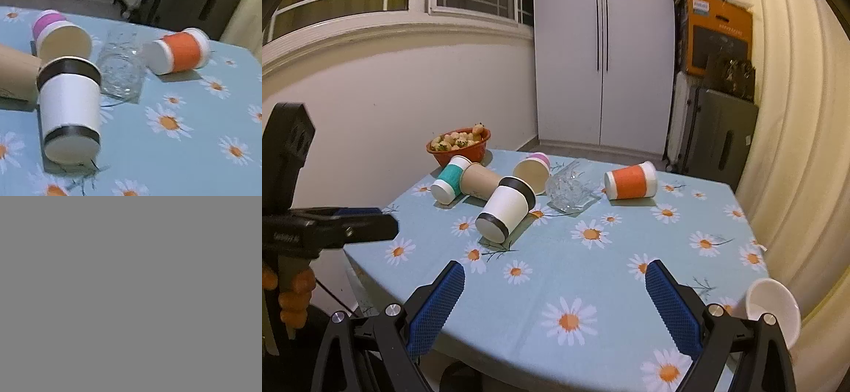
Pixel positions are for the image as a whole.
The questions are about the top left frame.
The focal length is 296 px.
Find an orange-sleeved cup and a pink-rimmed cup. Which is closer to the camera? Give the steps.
Orange-sleeved cup: pixel (178, 51), depth ≈ 44.2 cm
Pink-rimmed cup: pixel (61, 37), depth ≈ 35.0 cm
Compare the depths: 35.0 < 44.2
Closer to the camera: pink-rimmed cup
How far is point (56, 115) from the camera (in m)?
0.265
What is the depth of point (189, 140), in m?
0.382
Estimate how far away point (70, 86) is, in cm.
28.1
